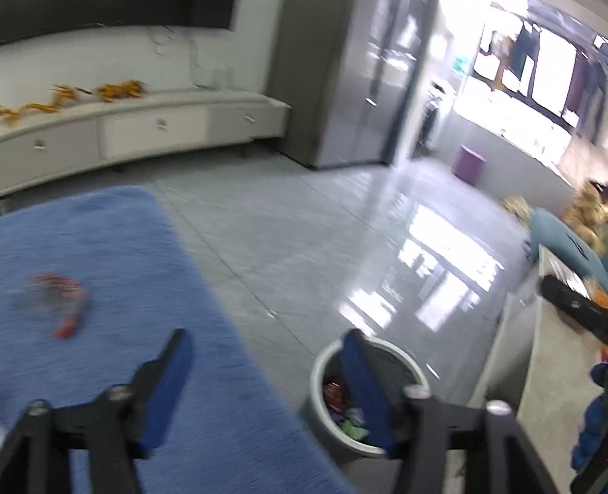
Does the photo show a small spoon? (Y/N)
N.
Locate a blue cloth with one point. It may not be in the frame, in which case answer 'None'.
column 78, row 244
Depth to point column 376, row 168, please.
Approx. 236.2 cm.
